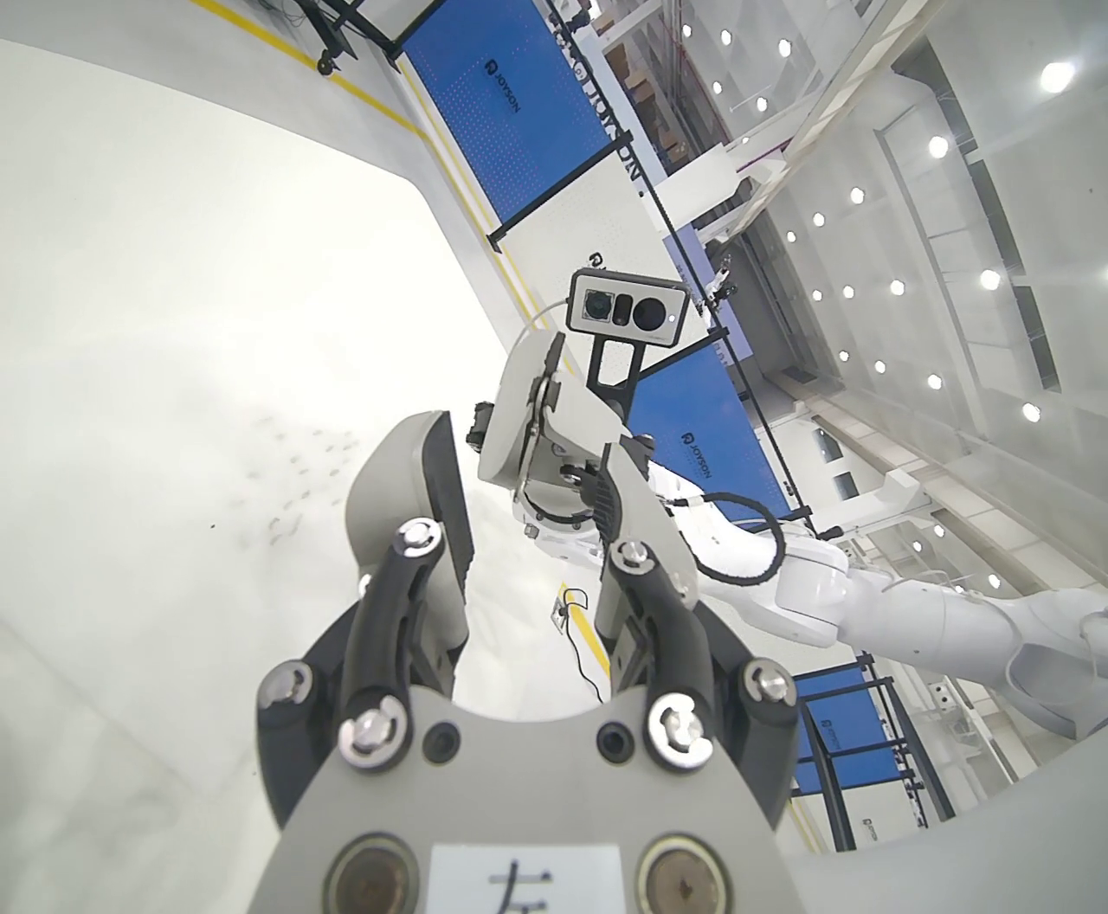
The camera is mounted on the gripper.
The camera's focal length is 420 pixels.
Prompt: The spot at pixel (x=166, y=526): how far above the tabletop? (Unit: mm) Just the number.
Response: 0

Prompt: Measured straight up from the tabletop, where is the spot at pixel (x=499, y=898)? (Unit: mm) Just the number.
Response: 205

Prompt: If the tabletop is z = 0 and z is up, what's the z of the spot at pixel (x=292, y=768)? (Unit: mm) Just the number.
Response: 174

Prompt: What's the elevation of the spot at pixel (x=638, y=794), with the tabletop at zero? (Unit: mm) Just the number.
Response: 218

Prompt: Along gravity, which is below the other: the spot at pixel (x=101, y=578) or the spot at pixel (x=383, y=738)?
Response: spot at pixel (x=101, y=578)

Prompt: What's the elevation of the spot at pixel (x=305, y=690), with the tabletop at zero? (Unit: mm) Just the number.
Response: 172

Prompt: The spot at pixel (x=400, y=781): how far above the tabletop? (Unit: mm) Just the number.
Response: 191

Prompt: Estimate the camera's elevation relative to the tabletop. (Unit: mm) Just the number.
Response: 243

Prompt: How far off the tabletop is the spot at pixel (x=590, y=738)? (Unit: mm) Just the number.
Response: 212

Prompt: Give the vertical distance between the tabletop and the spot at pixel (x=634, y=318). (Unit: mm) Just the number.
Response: 227

